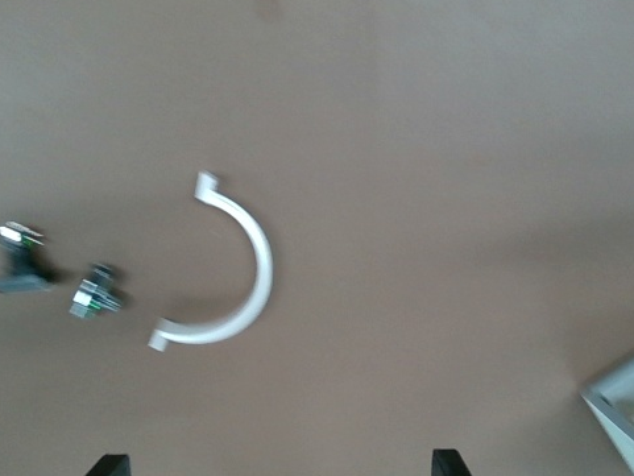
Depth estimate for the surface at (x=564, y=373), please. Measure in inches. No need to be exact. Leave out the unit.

24

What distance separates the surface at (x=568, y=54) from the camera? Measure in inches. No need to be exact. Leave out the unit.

20

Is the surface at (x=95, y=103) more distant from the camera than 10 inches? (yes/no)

Yes.

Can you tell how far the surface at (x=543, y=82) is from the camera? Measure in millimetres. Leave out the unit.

512

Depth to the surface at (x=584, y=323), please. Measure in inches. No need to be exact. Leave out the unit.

23

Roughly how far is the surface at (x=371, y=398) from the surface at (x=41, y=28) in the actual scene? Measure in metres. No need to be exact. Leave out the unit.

0.50

